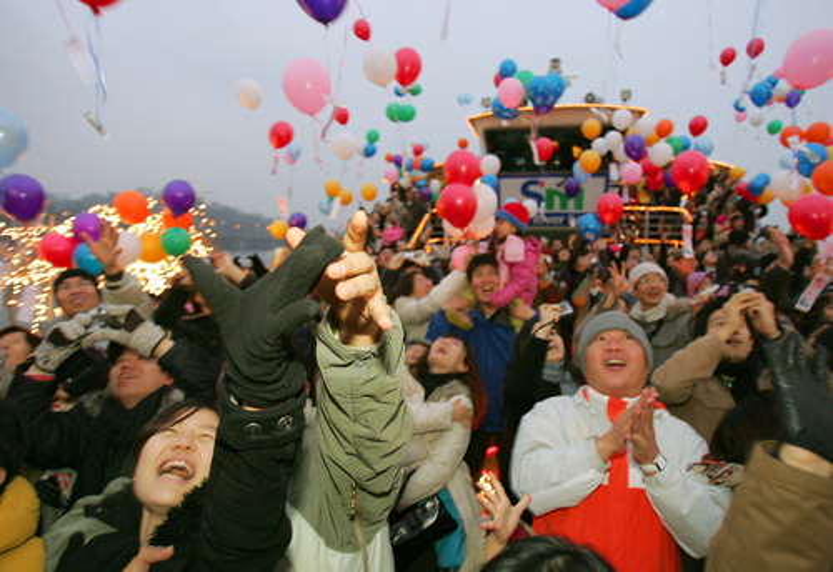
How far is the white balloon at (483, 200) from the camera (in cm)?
446.9
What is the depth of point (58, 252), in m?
3.596
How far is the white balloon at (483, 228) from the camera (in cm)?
485.9
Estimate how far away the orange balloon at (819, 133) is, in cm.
583.6
